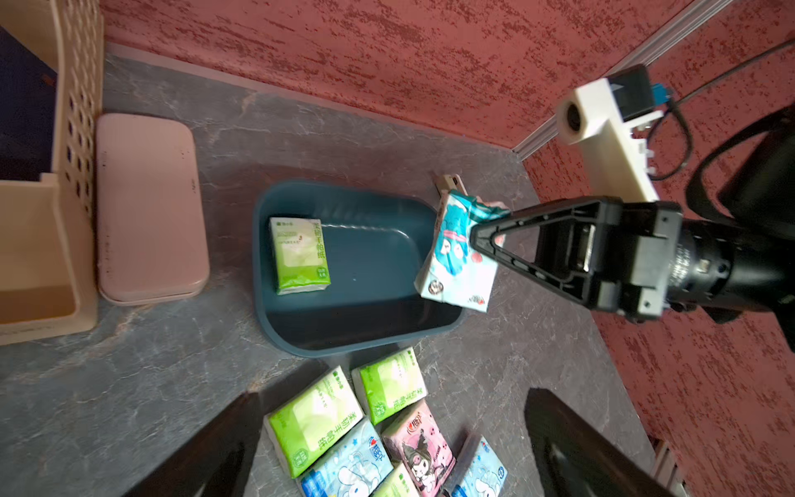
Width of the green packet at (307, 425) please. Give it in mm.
51 mm.

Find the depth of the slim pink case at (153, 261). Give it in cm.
22 cm.

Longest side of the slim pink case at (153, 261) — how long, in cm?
16 cm.

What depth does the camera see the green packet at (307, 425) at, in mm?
240 mm.

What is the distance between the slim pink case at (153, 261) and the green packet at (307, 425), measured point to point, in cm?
18 cm.

